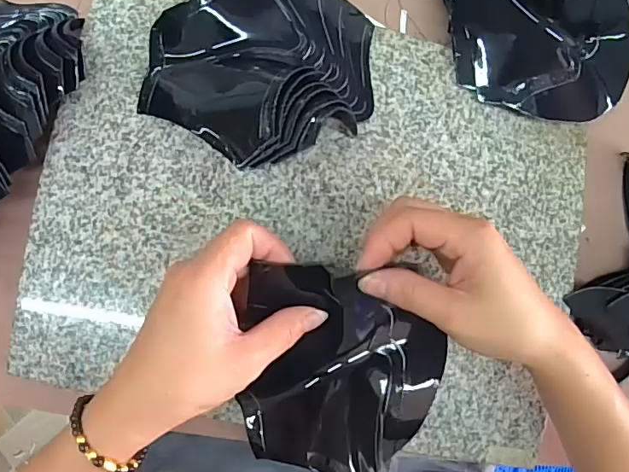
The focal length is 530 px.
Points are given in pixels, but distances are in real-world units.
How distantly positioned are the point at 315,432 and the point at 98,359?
15.0cm

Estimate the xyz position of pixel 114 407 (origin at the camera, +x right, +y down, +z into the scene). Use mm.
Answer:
(-103, 87, 247)

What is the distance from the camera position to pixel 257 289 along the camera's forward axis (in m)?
0.293

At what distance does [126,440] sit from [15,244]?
0.180 m

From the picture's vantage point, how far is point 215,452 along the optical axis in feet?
1.197

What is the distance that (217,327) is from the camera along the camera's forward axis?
0.256 meters

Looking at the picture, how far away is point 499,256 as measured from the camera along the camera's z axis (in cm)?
26.3

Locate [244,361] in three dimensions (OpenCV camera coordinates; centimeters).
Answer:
(-3.6, 6.4, 26.3)

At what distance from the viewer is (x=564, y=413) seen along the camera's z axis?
0.951ft

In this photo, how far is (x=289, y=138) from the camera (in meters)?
0.299

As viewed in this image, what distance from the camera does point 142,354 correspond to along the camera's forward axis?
0.254m

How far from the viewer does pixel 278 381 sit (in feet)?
1.081

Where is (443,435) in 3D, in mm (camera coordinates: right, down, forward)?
(95, 137, 346)

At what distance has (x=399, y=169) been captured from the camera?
362mm
